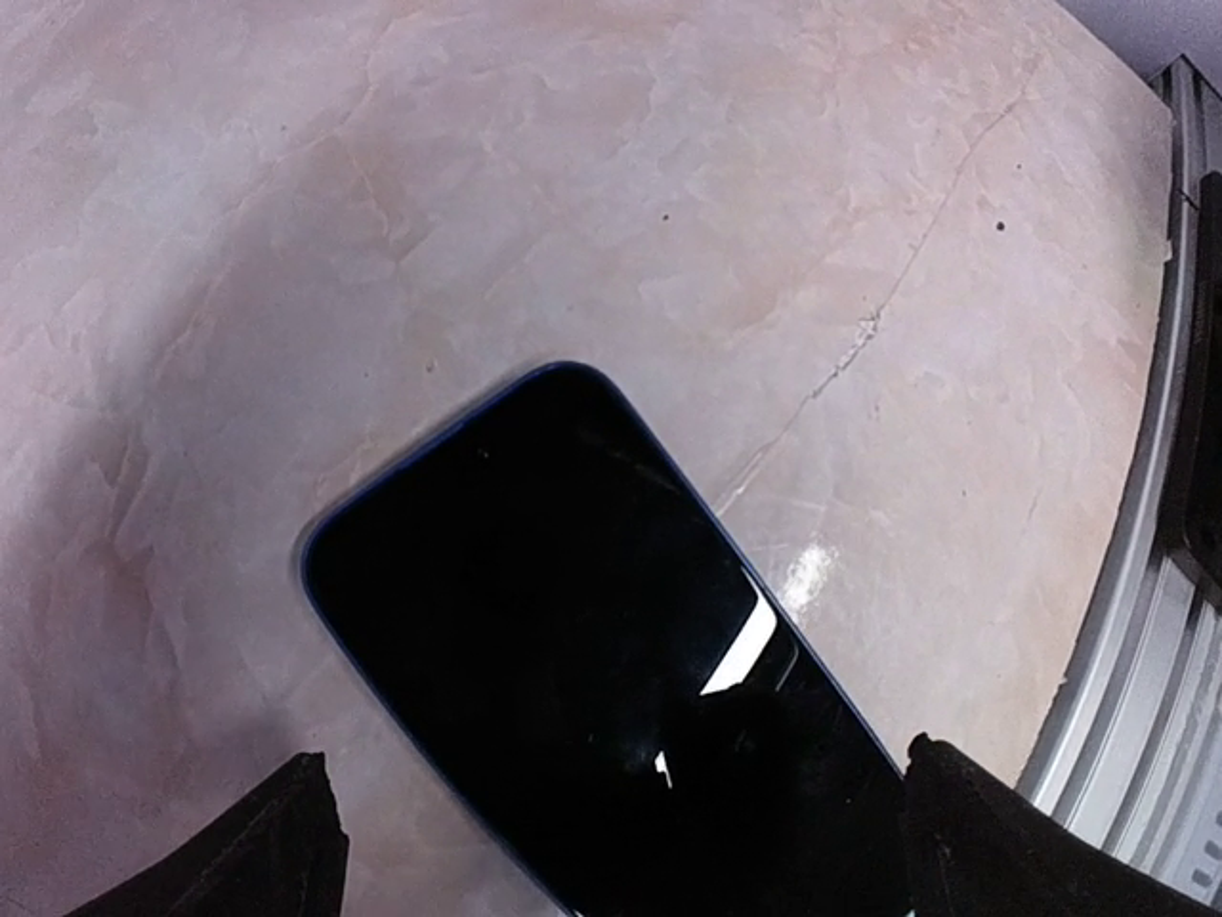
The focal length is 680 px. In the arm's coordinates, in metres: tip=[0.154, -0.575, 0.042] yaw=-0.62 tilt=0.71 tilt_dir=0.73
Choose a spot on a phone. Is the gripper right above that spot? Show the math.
Phone: at (537, 593)
Spot straight below the gripper: (594, 757)
Offset right in the image ≈ -0.010 m
Offset up in the image ≈ 0.033 m
Image right, in the arm's axes = (cos(yaw), sin(yaw)) = (cos(-0.62), sin(-0.62)) = (0.814, -0.581)
Image up, in the arm's axes = (-sin(yaw), cos(yaw)) = (0.581, 0.814)
Move = offset right · image right + offset up · image up = -0.010 · (0.814, -0.581) + 0.033 · (0.581, 0.814) = (0.011, 0.033) m
New position = tip + move = (0.154, -0.575) + (0.011, 0.033) = (0.165, -0.542) m
Distance to move = √(0.011² + 0.033²) = 0.035 m
Lined up (within 0.02 m)? 0.035 ≥ 0.02, so no
